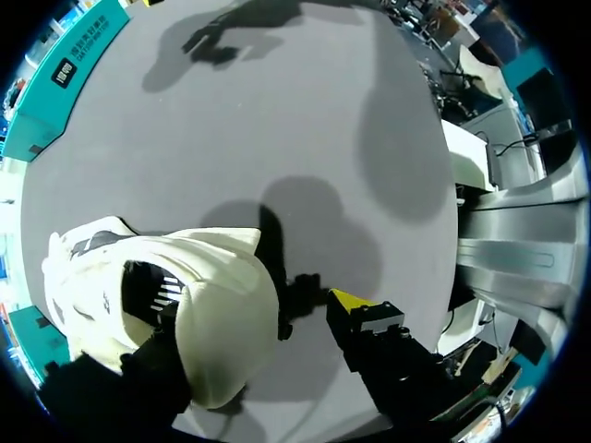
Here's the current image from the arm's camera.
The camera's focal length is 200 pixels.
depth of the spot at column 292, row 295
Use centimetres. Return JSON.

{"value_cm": 16.1}

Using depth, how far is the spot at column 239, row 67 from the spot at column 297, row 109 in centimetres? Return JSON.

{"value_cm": 8.9}

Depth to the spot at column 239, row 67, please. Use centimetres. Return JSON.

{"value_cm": 16.2}

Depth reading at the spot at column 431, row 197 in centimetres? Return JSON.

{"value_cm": 17.3}

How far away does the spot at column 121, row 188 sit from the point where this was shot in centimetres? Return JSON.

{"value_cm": 15.0}

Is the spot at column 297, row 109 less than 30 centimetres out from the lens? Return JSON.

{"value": true}

